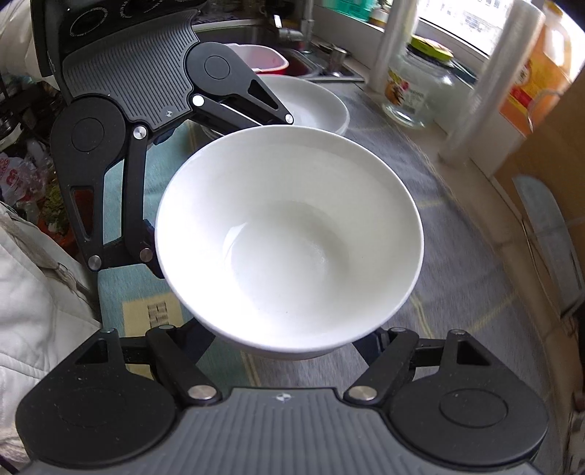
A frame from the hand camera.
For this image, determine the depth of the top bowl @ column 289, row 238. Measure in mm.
Depth: 141 millimetres.

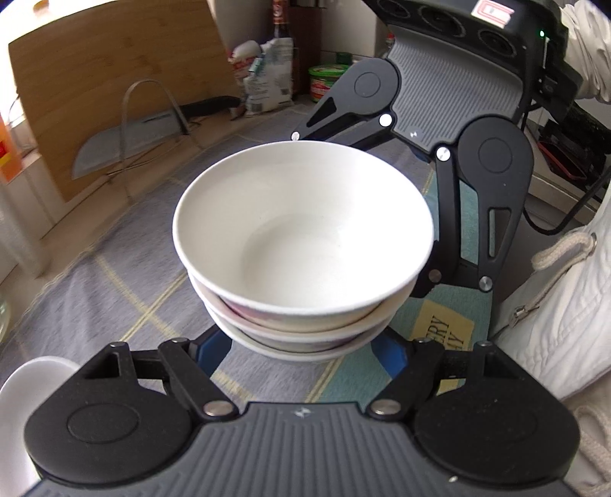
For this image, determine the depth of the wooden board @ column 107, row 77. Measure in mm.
Depth: 253 millimetres.

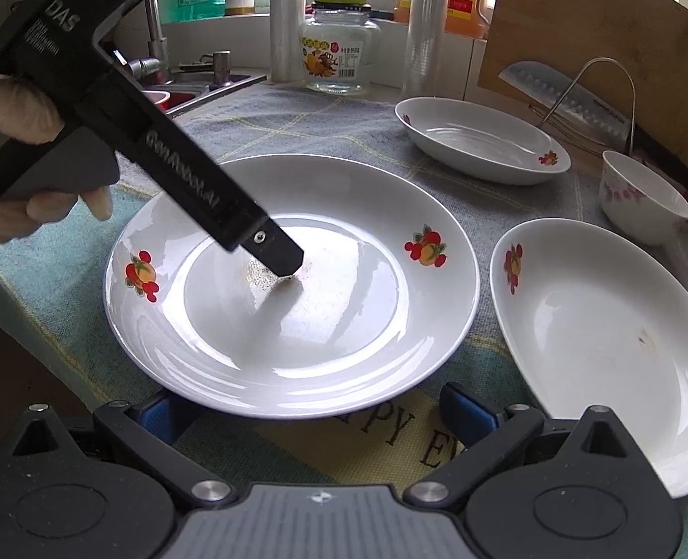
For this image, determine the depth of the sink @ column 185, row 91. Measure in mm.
Depth: 499 millimetres.

